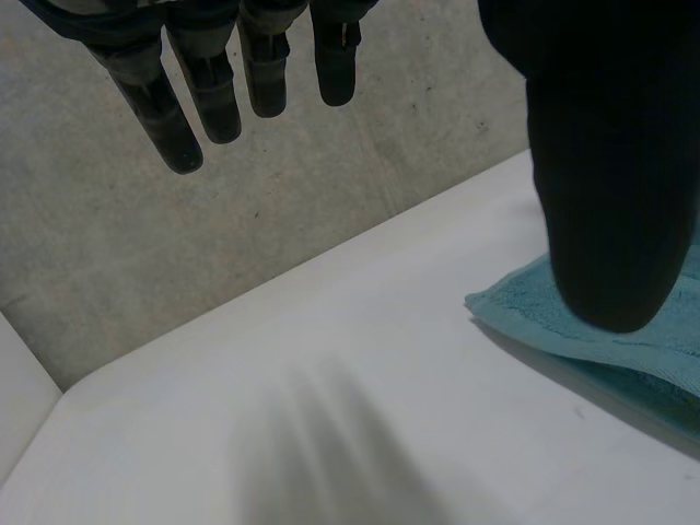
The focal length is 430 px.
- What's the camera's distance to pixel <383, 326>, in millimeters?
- around 422 mm
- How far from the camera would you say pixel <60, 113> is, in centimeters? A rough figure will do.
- around 55 cm
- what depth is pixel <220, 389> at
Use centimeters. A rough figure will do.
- around 43 cm
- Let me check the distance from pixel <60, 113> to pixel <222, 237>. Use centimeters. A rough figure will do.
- around 26 cm
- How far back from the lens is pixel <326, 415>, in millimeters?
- around 330 mm
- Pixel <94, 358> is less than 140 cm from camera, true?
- yep
